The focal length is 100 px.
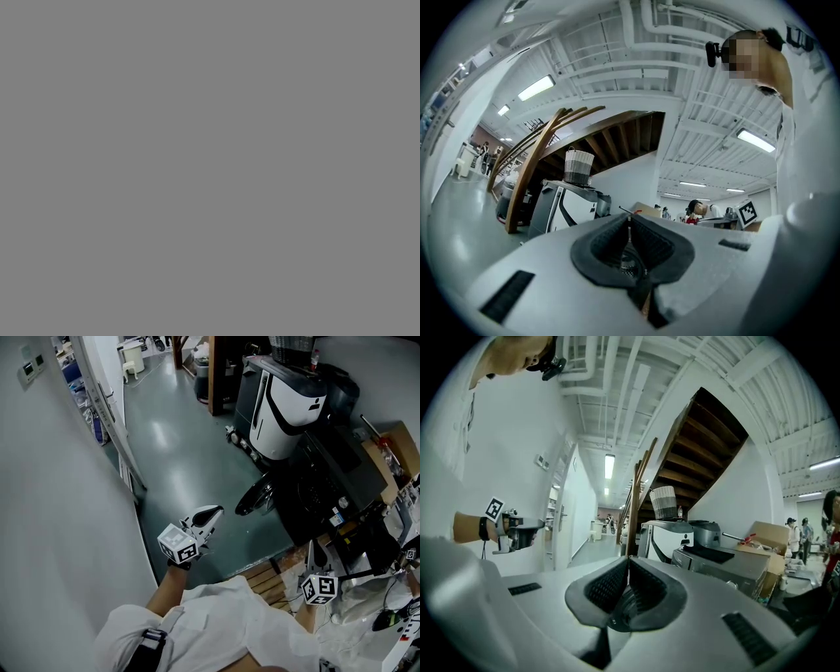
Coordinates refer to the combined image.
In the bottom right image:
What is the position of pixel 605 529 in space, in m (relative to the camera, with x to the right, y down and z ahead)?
(-1.065, 0.983, 4.048)

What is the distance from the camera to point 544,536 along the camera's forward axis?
847 mm

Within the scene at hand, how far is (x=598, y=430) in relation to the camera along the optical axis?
1312mm

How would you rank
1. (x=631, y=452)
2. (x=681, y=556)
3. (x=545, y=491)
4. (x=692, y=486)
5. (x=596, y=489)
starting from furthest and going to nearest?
(x=596, y=489) → (x=631, y=452) → (x=692, y=486) → (x=545, y=491) → (x=681, y=556)

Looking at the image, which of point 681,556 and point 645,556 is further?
point 645,556

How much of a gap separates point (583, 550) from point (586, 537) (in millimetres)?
857

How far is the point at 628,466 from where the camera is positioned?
8.445ft

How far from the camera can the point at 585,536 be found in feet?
10.53

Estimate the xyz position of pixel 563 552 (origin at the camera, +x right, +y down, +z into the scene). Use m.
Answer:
(-1.034, 0.719, 1.286)

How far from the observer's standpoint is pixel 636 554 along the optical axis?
196.9cm

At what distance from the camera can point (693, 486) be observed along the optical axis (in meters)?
1.65

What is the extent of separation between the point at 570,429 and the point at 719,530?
2.70m

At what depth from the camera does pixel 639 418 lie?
125.1 centimetres

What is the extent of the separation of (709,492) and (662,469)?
1170mm

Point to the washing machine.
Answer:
[718, 565]

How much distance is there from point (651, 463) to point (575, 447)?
129.5 centimetres

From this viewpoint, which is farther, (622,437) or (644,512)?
(644,512)

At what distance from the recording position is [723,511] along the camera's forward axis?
141.8cm
